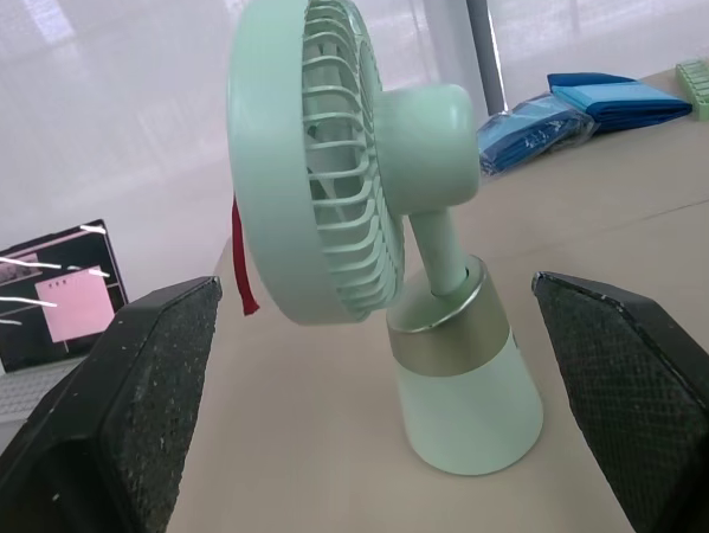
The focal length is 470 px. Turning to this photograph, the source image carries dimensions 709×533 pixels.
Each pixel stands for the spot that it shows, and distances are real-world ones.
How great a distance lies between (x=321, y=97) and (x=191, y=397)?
93 mm

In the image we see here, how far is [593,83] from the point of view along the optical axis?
1.886ft

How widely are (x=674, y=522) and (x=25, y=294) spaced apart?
892 mm

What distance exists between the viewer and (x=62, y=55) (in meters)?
0.800

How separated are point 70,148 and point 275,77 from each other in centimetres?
91.7

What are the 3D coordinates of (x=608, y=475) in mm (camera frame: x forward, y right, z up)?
(77, 42, -35)

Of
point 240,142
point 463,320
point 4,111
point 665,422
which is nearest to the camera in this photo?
point 665,422

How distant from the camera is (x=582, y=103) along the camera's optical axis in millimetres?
533

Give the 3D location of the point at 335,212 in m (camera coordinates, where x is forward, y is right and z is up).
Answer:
(0.139, -0.006, 0.016)

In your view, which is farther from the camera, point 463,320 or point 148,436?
point 463,320

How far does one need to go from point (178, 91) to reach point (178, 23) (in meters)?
0.112

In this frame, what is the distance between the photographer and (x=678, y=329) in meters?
0.069

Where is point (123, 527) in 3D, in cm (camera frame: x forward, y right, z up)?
(6.0, -3.0, -3.4)

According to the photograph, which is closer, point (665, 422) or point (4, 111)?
point (665, 422)

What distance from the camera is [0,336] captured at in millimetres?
765

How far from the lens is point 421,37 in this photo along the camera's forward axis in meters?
0.798

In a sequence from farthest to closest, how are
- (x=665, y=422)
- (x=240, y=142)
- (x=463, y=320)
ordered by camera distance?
(x=463, y=320), (x=240, y=142), (x=665, y=422)

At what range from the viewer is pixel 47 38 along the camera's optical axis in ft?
2.593

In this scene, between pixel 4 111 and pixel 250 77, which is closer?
pixel 250 77

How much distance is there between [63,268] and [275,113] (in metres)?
0.738

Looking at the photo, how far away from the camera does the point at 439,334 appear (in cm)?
20.7

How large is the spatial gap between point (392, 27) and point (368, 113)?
2.418ft

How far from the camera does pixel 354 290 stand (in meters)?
0.153
